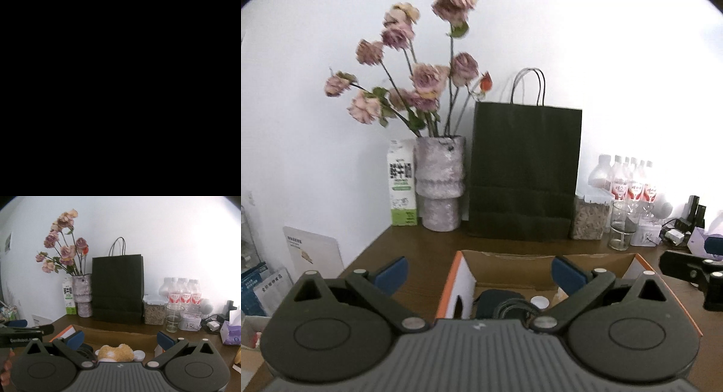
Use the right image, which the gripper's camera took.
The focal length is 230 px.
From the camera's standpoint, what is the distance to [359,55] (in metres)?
0.370

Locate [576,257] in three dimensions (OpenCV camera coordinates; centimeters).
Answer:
(16.3, 9.4, 34.9)

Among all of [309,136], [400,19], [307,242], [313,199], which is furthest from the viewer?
[307,242]

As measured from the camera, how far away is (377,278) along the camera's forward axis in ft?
0.331

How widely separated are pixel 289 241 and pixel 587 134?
4.566 ft

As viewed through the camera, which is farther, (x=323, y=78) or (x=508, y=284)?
(x=323, y=78)

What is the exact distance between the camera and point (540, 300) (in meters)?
0.326

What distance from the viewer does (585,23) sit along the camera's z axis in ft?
1.483

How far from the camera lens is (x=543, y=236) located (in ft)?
1.790

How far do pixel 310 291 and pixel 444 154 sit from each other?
46.6 cm

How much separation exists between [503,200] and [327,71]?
2.526ft

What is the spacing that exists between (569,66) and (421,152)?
468 mm

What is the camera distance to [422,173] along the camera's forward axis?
0.534m

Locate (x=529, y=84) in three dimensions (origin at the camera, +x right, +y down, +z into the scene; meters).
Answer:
(0.131, -0.317, 0.542)

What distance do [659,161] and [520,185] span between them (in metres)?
0.491

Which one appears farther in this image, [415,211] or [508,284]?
[415,211]

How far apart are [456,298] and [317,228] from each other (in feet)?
2.788

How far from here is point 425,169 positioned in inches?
20.75

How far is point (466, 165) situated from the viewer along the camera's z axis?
0.576m

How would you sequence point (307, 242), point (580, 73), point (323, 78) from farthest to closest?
point (307, 242) → point (323, 78) → point (580, 73)

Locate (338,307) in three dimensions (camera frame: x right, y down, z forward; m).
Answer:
(-0.047, 0.035, 0.058)

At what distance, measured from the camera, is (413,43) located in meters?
0.528
